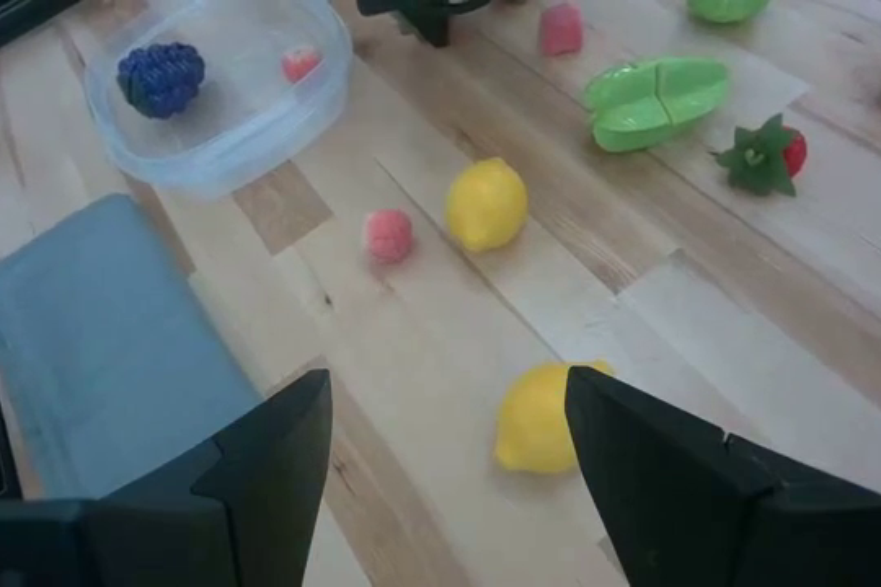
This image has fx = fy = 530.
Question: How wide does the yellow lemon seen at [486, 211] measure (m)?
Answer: It's about 0.047 metres across.

